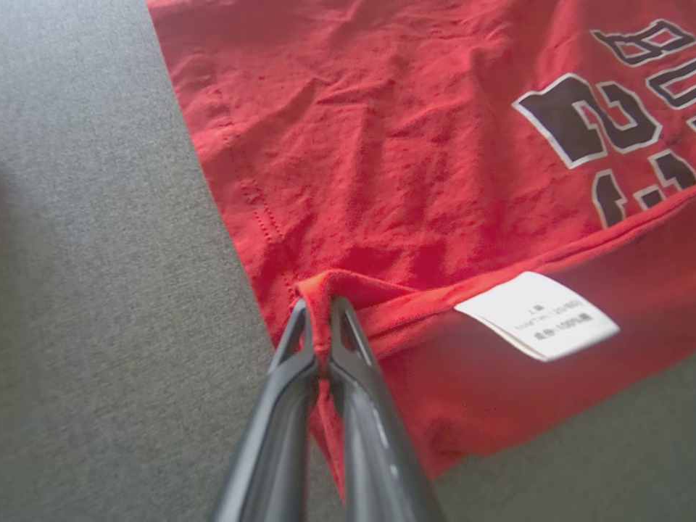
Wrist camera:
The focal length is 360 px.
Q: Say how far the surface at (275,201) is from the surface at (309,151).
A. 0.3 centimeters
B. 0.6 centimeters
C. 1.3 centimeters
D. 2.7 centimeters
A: D
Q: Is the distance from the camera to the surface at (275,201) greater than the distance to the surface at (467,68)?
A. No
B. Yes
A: A
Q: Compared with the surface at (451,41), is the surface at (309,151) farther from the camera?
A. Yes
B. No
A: B
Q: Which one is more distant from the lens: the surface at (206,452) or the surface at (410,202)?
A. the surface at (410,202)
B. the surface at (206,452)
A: A
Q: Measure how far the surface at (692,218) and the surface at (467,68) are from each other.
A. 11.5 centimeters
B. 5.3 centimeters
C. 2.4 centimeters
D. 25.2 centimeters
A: A
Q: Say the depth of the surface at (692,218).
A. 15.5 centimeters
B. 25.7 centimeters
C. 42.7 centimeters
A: A
